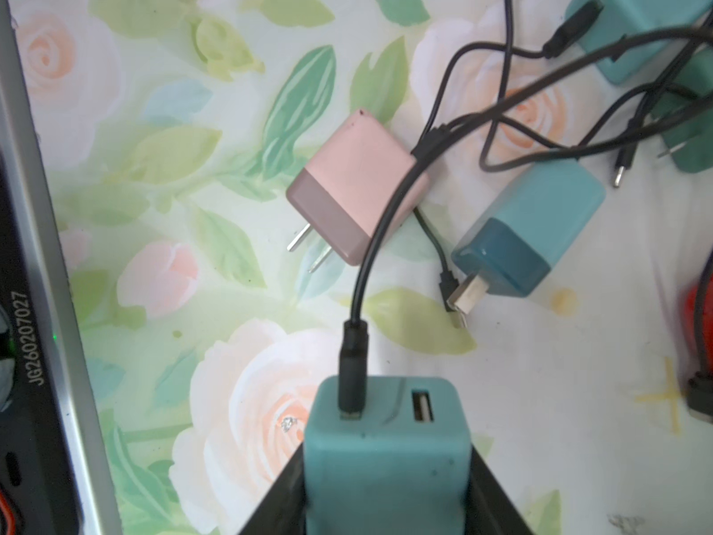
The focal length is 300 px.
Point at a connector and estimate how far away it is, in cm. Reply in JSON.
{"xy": [704, 403], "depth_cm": 12.6}
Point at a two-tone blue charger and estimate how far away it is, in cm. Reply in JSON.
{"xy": [526, 229], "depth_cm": 9.6}
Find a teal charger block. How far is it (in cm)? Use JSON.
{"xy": [383, 463], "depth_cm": 6.9}
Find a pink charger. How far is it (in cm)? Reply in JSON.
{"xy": [358, 190], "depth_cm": 10.9}
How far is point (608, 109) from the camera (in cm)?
12.8
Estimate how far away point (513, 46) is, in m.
0.135
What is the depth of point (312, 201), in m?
0.110
